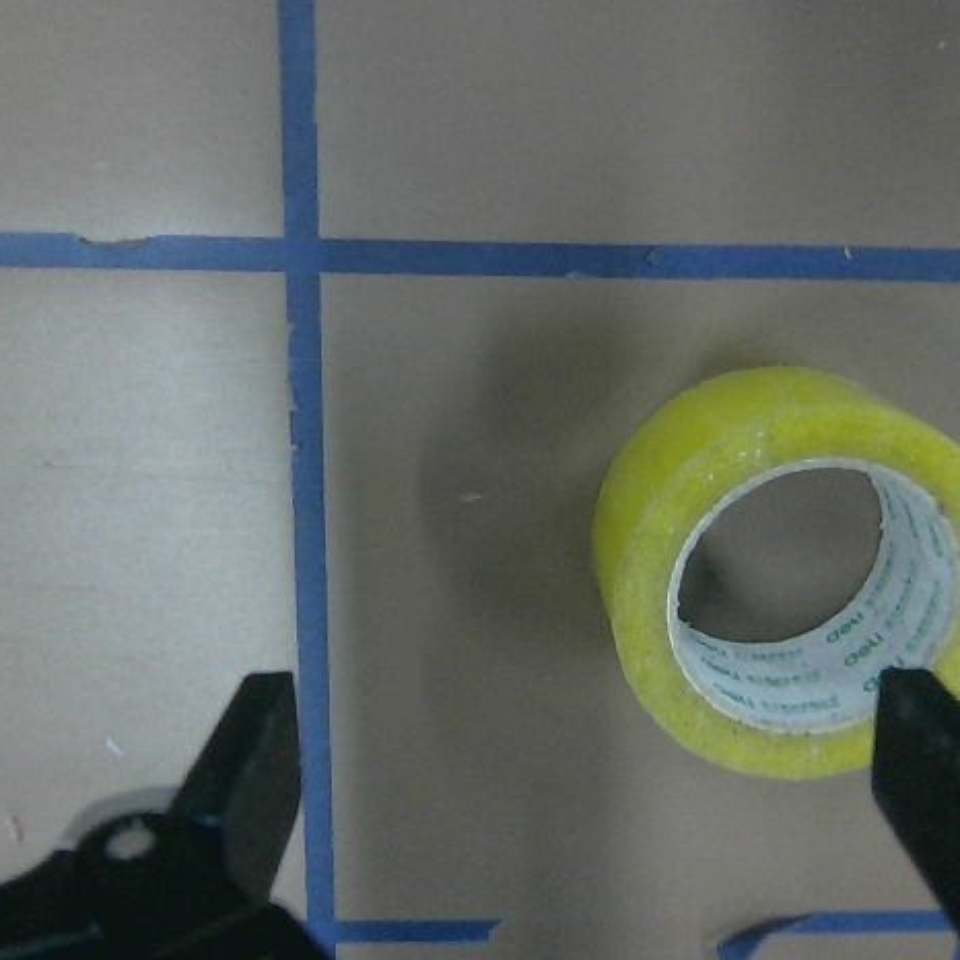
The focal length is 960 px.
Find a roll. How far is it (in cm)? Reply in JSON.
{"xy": [775, 711], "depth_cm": 28.0}
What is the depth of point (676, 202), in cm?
27.5
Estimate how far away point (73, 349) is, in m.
0.279
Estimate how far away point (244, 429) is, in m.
0.288
